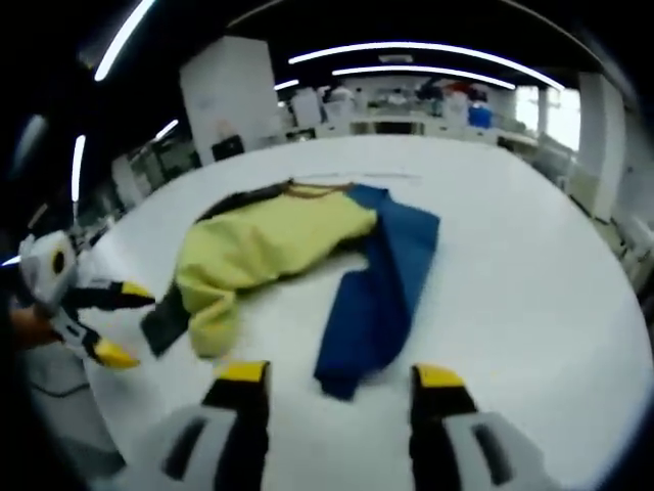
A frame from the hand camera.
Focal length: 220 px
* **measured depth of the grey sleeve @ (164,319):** 7 inches
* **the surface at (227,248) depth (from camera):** 7 inches
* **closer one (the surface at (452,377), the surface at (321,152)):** the surface at (452,377)
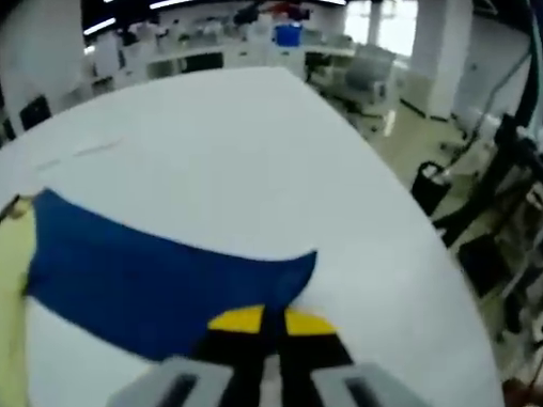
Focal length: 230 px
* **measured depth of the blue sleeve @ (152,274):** 6 inches
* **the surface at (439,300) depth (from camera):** 6 inches
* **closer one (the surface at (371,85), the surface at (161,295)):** the surface at (161,295)
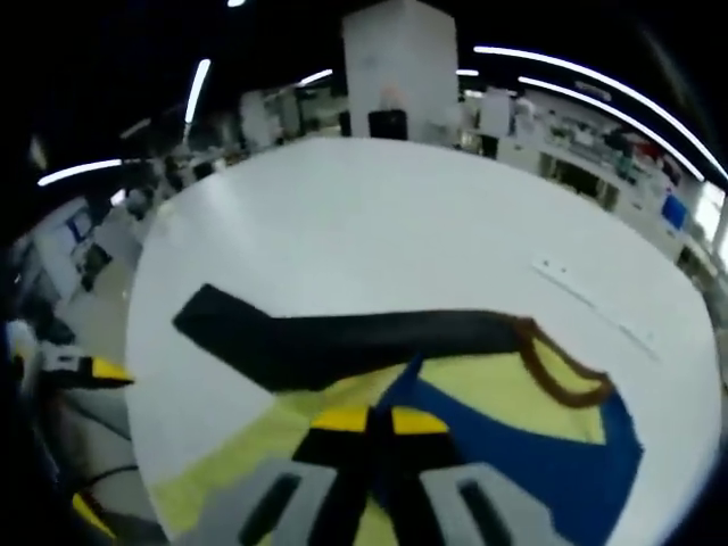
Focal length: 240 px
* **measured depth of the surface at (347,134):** 109 inches
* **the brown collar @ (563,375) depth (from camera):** 7 inches
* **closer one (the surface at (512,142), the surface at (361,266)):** the surface at (361,266)
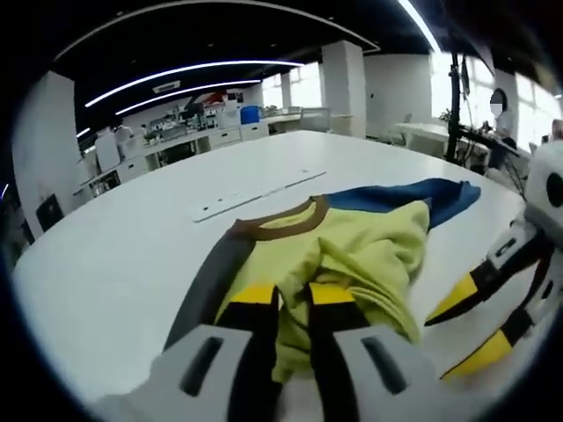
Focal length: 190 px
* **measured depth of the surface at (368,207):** 10 inches
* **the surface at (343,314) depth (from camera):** 3 inches
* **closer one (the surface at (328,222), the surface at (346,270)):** the surface at (346,270)
